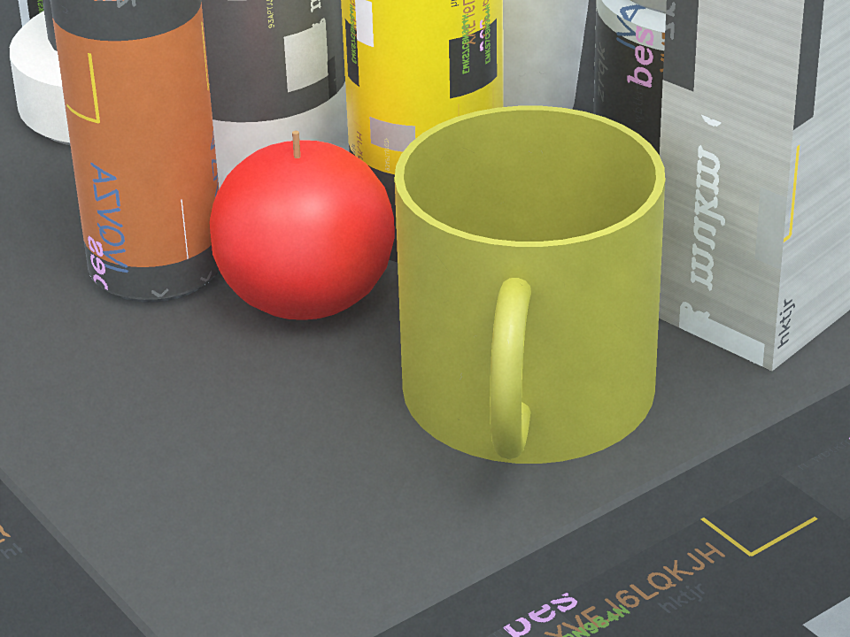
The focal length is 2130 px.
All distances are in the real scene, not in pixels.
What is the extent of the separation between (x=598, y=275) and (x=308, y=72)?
0.199 meters

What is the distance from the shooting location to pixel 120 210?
77.9 cm

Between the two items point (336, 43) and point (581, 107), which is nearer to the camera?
point (336, 43)

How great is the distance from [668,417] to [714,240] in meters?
0.065

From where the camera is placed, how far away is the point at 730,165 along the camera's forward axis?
0.730m

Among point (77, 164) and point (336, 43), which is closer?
point (77, 164)

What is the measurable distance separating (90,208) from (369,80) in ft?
0.372

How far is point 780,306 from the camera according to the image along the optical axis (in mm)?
746

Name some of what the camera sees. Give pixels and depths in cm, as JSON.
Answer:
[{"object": "mug", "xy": [529, 287], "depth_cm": 67.9}]

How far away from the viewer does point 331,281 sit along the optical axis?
2.504 ft

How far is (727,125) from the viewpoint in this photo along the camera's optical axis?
0.722m

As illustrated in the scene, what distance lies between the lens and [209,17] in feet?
2.665

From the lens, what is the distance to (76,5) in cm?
73.5

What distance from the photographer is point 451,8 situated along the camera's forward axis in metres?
0.761

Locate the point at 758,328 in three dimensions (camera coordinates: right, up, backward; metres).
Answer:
(0.119, -0.004, -0.756)

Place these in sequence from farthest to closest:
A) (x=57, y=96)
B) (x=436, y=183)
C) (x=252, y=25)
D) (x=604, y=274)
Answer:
(x=57, y=96), (x=252, y=25), (x=436, y=183), (x=604, y=274)

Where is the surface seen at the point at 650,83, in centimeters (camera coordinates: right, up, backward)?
(8.8, 9.2, -83.2)

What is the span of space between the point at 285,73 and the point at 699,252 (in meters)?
0.182
